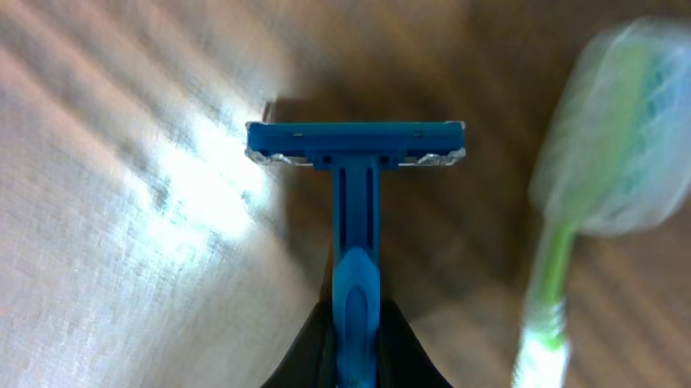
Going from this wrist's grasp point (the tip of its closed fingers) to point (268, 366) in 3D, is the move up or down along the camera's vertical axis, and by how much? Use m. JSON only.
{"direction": "down", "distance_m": 0.019}

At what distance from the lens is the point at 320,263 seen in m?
0.09

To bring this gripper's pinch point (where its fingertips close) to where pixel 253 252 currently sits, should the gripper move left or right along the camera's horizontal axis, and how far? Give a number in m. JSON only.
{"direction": "left", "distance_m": 0.023}

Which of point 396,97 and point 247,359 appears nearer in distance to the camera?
point 396,97

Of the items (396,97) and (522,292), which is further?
(522,292)

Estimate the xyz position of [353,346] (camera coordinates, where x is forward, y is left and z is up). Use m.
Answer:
(0.077, -0.001, -0.033)

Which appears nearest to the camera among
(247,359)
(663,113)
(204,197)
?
(663,113)

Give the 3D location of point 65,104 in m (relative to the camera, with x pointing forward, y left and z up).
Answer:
(0.075, 0.061, 0.020)

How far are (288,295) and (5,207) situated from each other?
7.2cm

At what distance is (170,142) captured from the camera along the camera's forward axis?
7.8cm

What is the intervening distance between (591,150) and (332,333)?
0.210 ft

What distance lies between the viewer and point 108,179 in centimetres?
8.2

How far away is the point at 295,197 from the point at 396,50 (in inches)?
1.56

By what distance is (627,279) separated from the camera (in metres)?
0.09

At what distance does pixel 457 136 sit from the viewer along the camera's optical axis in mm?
69

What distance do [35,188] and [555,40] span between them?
12.1 cm

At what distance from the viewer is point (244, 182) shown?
8.2 cm

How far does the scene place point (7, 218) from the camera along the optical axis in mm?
86

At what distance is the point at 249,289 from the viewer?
9.4 cm

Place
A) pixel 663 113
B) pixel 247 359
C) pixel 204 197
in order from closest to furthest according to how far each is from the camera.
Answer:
pixel 663 113, pixel 204 197, pixel 247 359

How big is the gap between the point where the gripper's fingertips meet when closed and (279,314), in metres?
0.02

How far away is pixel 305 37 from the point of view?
0.07m

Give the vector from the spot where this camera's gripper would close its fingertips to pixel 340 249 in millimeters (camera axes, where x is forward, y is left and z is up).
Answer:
(-19, 1, 22)

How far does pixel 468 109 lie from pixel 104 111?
0.08 m

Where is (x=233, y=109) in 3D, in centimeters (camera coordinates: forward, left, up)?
(7.5, 2.5, 1.9)

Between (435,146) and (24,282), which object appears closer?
(435,146)

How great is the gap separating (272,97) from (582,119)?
0.06 m
